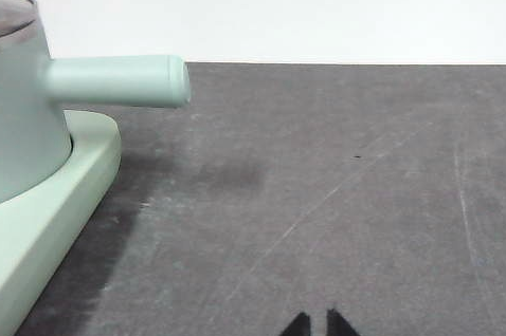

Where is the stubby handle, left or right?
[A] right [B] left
B

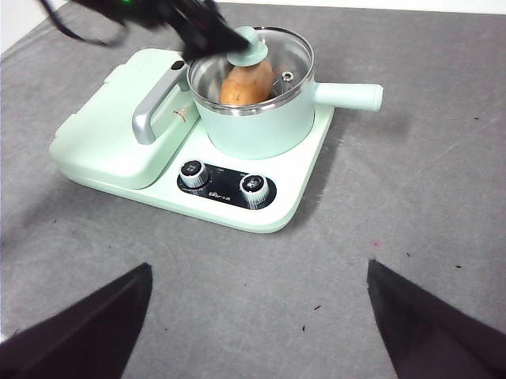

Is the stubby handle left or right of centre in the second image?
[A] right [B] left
A

